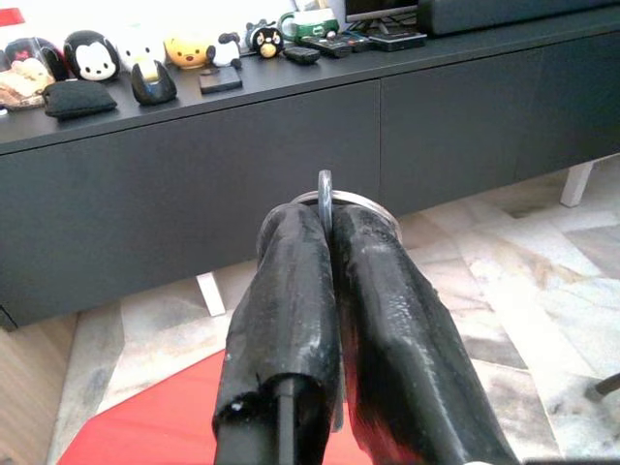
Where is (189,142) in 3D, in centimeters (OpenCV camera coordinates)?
(-21.0, -15.1, 68.0)

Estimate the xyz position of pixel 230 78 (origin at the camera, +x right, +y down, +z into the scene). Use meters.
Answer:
(-0.148, -0.281, 0.724)

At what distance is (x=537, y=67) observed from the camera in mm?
825

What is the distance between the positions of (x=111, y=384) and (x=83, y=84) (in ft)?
2.103

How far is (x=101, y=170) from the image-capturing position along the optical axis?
65.3 cm

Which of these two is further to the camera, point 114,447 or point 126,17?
point 126,17

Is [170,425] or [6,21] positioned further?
[6,21]

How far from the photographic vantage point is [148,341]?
96.9 cm

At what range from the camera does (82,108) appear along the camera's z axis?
66.0 centimetres

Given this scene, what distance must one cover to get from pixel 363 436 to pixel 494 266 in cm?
110.1

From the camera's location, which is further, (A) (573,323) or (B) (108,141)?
(A) (573,323)

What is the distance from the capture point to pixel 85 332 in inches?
40.10

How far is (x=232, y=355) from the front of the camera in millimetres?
60

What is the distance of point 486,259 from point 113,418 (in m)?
0.999

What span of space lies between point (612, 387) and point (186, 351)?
87.8cm

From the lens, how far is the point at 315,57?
806 mm

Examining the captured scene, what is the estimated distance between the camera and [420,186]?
88.5 cm
